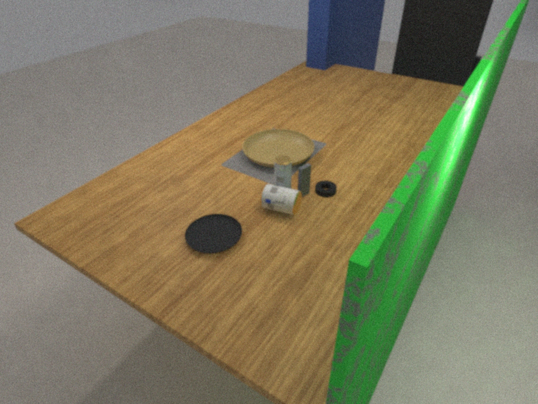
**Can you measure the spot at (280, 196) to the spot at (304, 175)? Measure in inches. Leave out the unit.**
4.5

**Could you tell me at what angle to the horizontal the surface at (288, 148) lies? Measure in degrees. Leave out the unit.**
0

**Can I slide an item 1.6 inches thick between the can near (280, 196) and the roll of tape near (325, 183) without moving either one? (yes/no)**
yes

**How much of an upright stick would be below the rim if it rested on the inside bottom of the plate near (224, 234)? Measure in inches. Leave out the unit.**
0.4

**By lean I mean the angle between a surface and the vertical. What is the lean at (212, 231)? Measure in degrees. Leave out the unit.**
90

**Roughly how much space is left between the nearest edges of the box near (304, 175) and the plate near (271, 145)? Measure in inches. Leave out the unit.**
5.0

